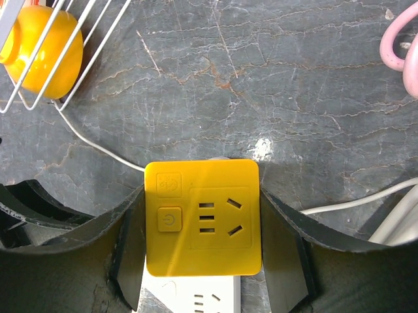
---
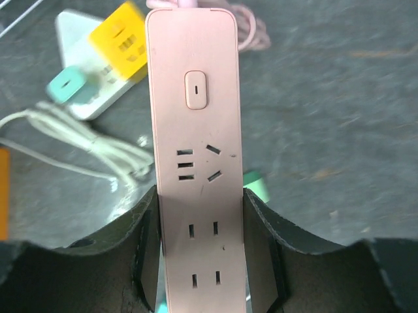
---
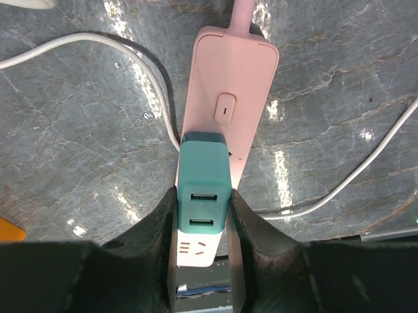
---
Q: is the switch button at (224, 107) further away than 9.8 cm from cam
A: yep
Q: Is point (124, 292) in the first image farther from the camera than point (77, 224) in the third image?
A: nope
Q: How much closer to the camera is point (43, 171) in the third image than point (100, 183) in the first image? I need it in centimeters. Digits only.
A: 11.1
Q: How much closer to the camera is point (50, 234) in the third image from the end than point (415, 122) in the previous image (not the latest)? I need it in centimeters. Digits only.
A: 13.2
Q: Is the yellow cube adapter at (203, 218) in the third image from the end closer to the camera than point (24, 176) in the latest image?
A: yep
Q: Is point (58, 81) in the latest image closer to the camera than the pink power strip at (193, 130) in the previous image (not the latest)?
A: nope
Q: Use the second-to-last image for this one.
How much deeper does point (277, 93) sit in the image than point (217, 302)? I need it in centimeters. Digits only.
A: 21.4
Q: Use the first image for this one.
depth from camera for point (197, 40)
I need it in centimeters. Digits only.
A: 25.1
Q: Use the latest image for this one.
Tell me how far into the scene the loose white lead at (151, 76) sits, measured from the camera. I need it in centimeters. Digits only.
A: 15.7
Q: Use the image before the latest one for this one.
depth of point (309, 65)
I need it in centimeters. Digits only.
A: 34.5
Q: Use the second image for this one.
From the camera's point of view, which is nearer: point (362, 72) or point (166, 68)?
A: point (166, 68)
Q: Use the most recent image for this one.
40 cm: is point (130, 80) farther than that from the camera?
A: nope
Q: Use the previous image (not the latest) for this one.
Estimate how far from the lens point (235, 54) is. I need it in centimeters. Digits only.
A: 12.3
